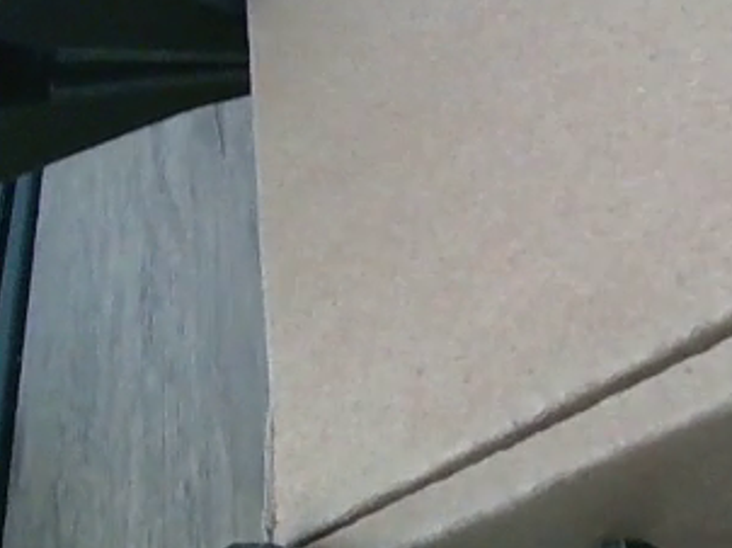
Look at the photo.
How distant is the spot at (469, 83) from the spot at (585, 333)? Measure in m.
0.038
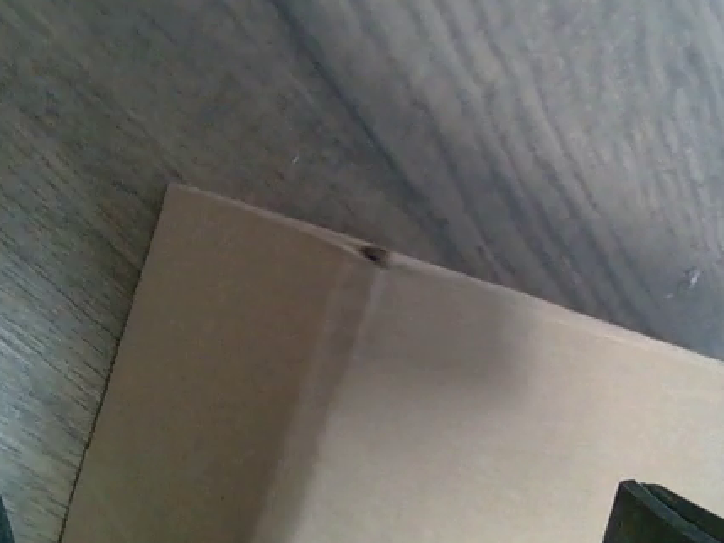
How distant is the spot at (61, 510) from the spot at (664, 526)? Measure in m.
0.114
